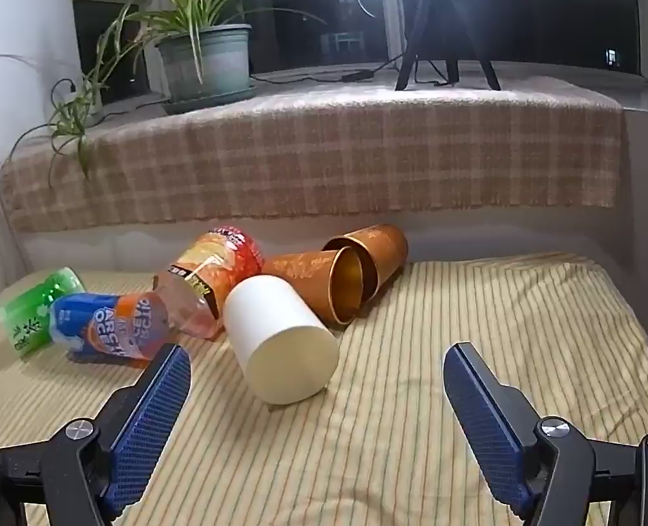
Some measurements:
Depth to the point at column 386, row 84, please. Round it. 0.51 m
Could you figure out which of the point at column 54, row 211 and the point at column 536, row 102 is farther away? The point at column 54, row 211
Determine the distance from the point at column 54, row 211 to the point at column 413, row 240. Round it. 0.54 m
